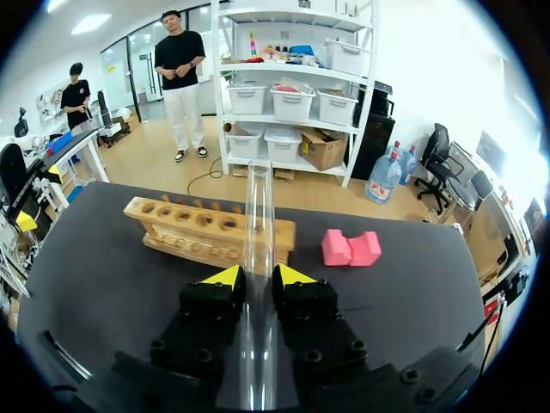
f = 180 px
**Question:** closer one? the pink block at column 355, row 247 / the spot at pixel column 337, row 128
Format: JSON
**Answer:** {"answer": "pink block at column 355, row 247"}

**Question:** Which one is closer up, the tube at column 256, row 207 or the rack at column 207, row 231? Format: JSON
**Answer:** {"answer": "tube"}

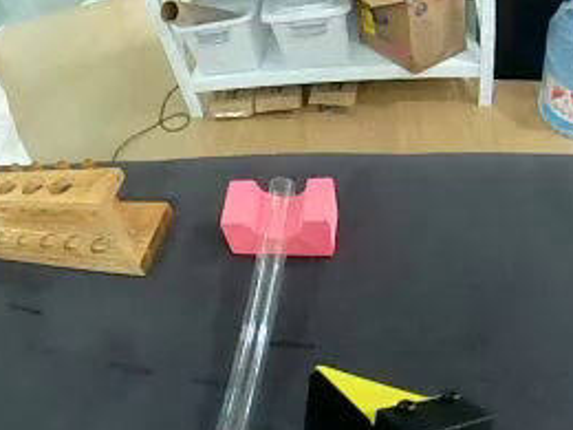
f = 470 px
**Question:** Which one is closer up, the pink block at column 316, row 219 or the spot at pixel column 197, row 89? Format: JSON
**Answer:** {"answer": "pink block at column 316, row 219"}

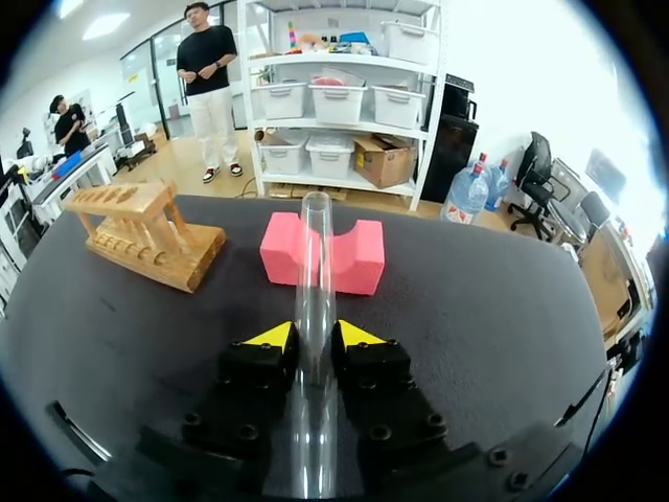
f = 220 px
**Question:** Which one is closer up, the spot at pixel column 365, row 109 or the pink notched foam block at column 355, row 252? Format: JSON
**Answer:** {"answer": "pink notched foam block at column 355, row 252"}

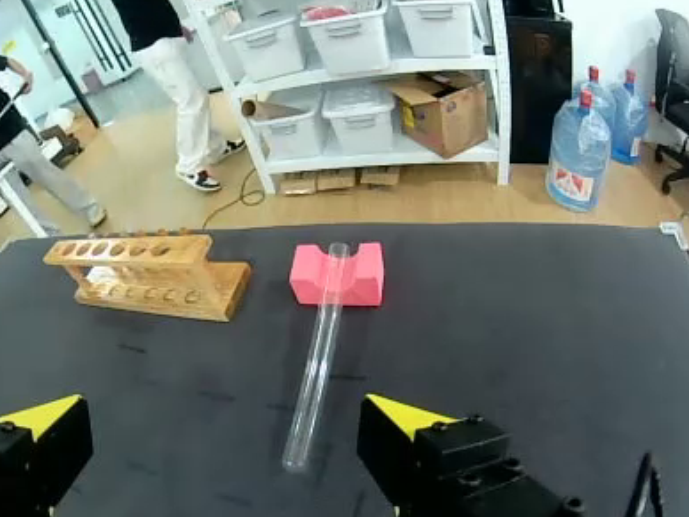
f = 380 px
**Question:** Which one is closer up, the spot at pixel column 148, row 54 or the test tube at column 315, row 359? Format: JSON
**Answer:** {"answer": "test tube at column 315, row 359"}

